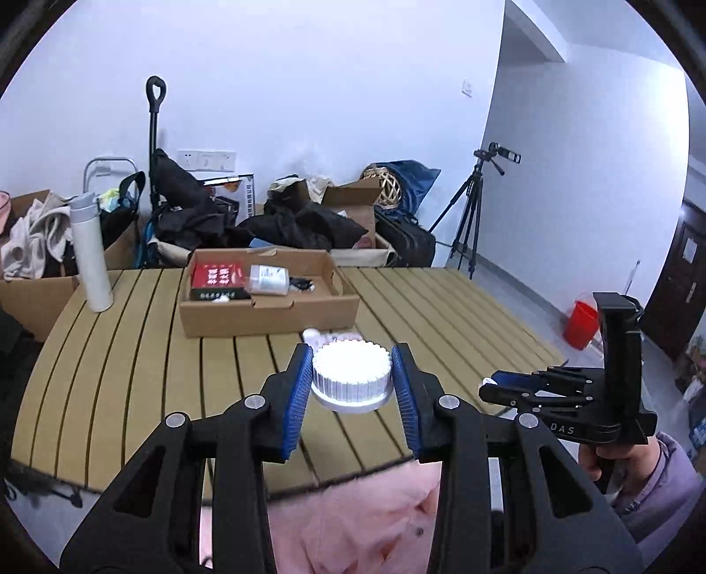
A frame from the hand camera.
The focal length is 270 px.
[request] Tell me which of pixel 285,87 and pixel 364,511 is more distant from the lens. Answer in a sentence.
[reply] Pixel 285,87 sits farther back.
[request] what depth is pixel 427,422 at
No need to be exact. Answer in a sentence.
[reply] I'd estimate 3 inches.
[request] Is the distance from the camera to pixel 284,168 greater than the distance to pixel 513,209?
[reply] no
